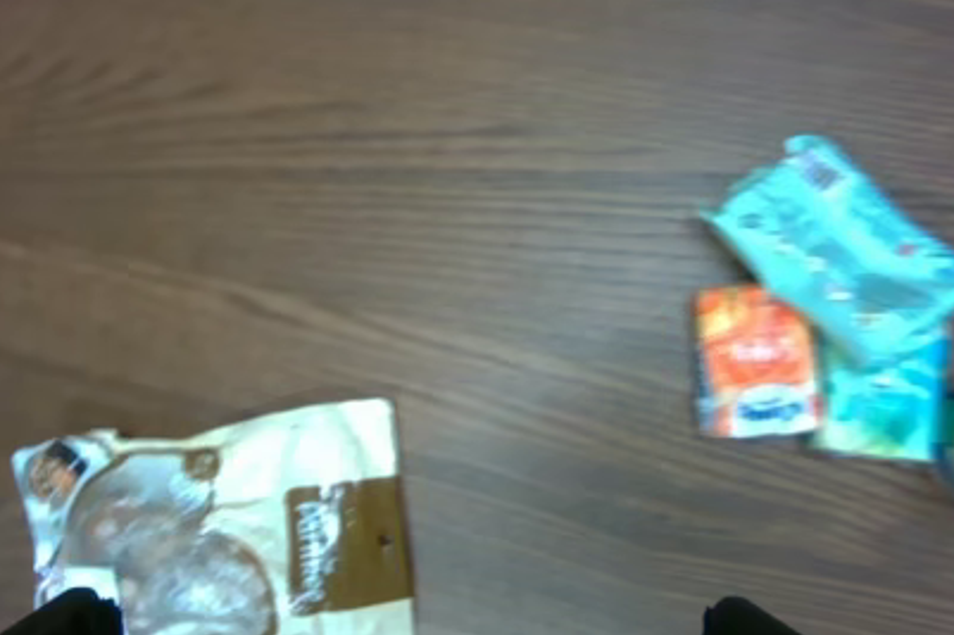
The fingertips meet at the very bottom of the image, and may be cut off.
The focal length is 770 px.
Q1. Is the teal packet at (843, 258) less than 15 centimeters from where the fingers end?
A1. nope

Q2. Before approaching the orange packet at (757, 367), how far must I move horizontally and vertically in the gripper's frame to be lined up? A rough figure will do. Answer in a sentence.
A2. It's 16 centimeters to the right and 9 centimeters down.

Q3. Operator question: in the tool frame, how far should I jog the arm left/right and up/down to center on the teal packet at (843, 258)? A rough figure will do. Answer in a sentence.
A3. The sideways and vertical offset from the gripper's axis to the teal packet at (843, 258) is 19 centimeters to the right and 4 centimeters down.

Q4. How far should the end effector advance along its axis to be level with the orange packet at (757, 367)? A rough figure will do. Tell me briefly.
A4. Roughly 27 centimeters ahead of the tips.

